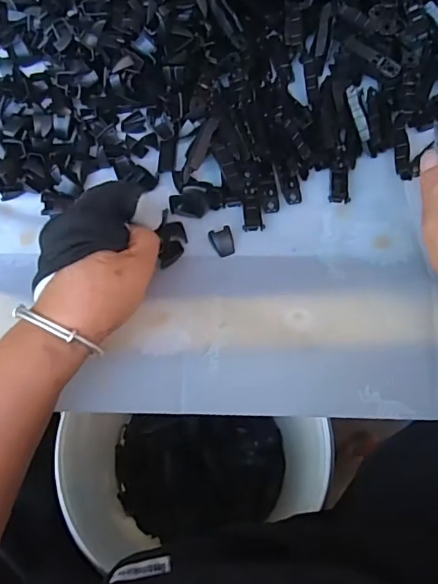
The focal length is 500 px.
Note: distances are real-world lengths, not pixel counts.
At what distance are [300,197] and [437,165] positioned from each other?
12.0 centimetres

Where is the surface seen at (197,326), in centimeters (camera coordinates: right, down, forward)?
(-1.5, 2.4, 36.7)

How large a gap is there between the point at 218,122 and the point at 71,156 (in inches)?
5.32

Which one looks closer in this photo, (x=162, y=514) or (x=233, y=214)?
(x=233, y=214)

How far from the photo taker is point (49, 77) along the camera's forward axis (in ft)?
1.557

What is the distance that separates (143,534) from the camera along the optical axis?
2.387 ft

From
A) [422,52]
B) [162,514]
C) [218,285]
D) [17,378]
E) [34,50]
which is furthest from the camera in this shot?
[162,514]

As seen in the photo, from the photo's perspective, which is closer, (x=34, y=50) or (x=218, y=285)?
(x=218, y=285)

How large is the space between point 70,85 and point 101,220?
0.207 metres

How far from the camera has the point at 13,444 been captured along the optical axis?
0.982 feet

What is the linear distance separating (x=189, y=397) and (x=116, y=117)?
0.895 ft

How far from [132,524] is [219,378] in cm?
46.6

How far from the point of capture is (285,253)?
0.402m

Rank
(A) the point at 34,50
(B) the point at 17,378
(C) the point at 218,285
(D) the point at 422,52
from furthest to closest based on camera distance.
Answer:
(A) the point at 34,50 → (D) the point at 422,52 → (C) the point at 218,285 → (B) the point at 17,378

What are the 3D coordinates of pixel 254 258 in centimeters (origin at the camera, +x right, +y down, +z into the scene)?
(2.9, -2.9, 40.2)

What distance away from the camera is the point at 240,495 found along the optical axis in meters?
0.761

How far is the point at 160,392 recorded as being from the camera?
35.1 centimetres

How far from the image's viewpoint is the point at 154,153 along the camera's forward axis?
44.6 cm

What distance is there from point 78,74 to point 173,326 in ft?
0.890

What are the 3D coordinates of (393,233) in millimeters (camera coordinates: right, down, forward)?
(141, -48, 396)

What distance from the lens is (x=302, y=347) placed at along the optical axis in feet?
1.160

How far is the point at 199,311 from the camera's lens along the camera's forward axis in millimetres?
374

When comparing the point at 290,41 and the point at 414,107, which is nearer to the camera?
the point at 414,107
